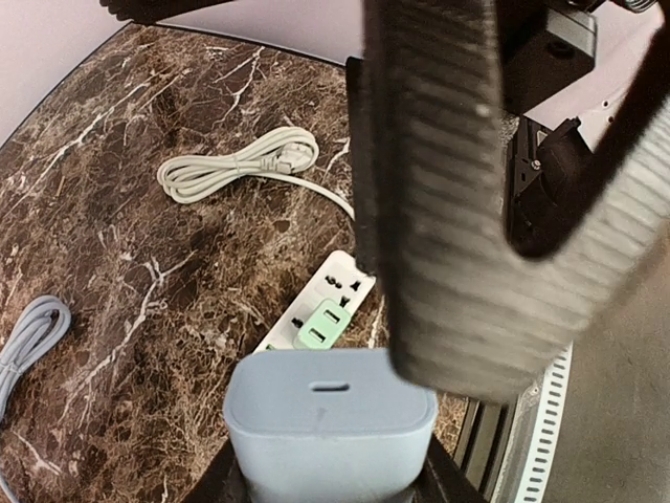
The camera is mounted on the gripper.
The z-distance from the camera to the surface at [134, 434] is 27 cm.
The z-distance from the camera to the surface at [276, 157] is 37 cm.
The z-distance from the camera to the surface at [512, 167] is 46 cm.
The z-distance from the camera to the surface at [77, 149] is 39 cm.
The z-distance from the camera to the surface at [174, 248] is 35 cm.
